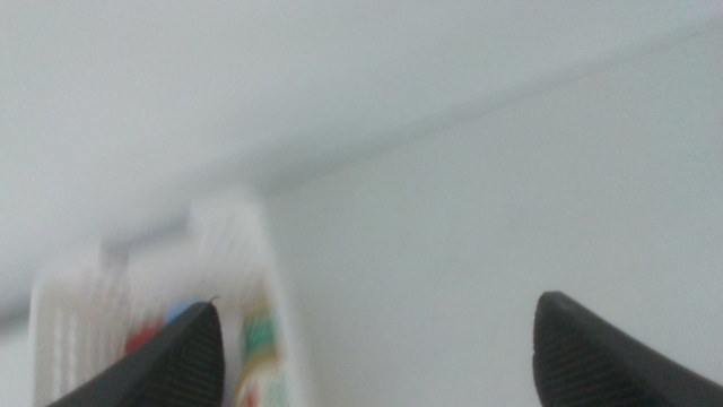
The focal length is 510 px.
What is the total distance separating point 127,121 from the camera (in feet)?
1.518

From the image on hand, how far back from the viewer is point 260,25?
0.416 metres

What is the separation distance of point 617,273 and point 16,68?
0.524m

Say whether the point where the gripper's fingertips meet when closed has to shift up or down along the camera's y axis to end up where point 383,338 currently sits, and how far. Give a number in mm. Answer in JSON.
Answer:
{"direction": "down", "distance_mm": 95}

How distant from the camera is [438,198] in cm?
53.9

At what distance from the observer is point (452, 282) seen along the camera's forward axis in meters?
0.493

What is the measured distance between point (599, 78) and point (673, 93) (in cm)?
7.6

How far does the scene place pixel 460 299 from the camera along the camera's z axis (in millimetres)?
483

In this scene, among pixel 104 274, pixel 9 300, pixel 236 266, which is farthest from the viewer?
pixel 9 300

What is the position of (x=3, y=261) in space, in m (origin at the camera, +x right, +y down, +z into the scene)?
(-0.405, 0.061, 0.571)

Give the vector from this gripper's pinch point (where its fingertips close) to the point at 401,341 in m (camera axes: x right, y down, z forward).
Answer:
(0.028, 0.097, 0.355)

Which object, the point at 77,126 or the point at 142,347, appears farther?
the point at 77,126

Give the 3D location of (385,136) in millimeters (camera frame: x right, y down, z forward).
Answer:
(21, -81, 587)

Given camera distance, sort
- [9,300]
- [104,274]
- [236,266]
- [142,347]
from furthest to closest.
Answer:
1. [9,300]
2. [236,266]
3. [104,274]
4. [142,347]

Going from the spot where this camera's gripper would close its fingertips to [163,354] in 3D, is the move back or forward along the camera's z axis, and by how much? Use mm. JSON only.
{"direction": "back", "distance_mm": 29}

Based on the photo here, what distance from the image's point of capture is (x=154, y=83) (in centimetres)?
43.3

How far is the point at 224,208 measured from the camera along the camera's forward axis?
0.407 metres

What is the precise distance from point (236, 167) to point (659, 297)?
0.436 m

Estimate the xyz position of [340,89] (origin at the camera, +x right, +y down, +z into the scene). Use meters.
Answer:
(-0.026, -0.116, 0.509)

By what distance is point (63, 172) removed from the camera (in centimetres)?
49.2

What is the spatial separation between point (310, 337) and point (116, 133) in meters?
0.260

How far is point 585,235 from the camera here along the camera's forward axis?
1.610ft

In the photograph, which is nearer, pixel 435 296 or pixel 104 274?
pixel 104 274

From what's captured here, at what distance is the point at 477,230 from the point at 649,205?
163 millimetres

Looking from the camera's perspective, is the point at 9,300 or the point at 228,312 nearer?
the point at 228,312

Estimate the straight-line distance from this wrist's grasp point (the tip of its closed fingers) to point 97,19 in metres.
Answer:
0.358

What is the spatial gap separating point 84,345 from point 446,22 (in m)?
0.411
